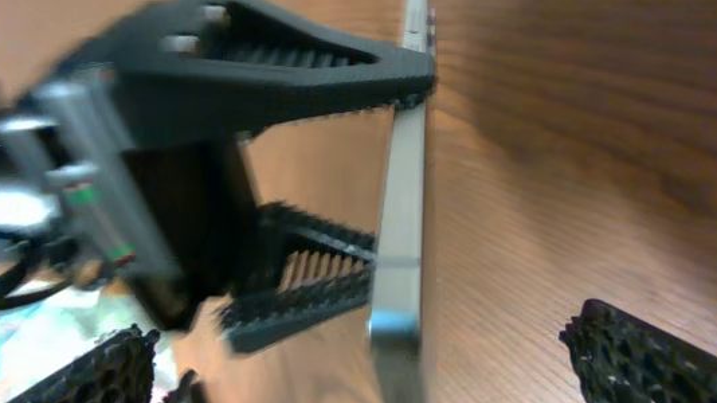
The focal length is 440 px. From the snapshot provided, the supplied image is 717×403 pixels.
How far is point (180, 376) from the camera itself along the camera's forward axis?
0.615 m

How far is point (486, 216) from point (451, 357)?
83mm

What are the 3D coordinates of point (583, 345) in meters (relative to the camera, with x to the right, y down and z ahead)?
(0.048, 0.031, 0.093)

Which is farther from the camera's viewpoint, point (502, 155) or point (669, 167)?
point (502, 155)

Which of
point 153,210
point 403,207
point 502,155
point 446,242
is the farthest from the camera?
point 446,242

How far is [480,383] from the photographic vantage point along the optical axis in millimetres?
232

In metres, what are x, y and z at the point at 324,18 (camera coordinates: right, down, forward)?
(-0.039, -0.209, 0.490)

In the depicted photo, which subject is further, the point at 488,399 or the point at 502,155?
the point at 502,155

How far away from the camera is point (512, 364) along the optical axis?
219 mm

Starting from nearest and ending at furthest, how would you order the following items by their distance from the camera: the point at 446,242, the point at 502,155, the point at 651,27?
the point at 651,27 → the point at 502,155 → the point at 446,242

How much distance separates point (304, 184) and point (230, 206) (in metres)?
0.274

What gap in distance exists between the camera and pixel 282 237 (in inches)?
7.51

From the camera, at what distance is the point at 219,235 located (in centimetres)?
17.4

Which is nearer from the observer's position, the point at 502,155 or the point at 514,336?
the point at 514,336

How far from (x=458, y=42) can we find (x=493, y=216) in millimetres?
131

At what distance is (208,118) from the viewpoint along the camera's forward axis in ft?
0.315

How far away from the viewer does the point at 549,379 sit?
7.98 inches

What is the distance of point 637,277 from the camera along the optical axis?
0.183 meters

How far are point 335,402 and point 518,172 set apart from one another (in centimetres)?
21.5

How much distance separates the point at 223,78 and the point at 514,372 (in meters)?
0.198

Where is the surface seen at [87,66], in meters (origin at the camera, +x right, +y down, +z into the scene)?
(-0.056, -0.028, 0.087)

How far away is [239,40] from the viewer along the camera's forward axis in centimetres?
12.4

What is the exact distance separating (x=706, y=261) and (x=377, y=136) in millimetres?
233
